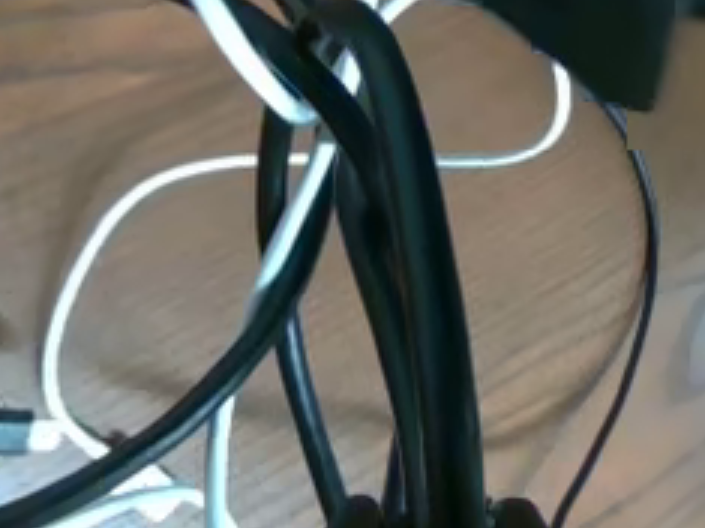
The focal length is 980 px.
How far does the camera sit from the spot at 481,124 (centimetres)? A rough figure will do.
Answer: It's about 38 cm away.
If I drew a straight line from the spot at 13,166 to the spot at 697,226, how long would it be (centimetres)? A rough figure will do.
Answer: Somewhere around 30 cm.
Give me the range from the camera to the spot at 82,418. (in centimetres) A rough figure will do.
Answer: It's 31 cm away.
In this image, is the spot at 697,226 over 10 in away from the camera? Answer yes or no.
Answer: yes
